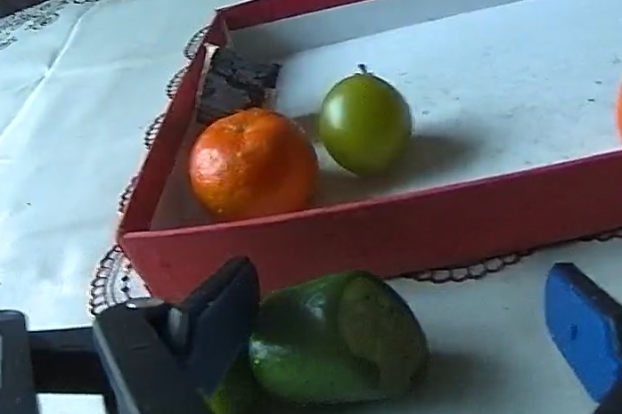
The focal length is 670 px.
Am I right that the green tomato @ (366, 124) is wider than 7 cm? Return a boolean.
false

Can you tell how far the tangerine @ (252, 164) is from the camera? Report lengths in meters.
0.213 m

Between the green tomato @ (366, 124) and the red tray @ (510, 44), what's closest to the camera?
the green tomato

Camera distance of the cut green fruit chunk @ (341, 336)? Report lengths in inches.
5.4 in

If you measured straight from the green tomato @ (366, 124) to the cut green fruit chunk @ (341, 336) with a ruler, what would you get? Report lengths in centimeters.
10.2 cm

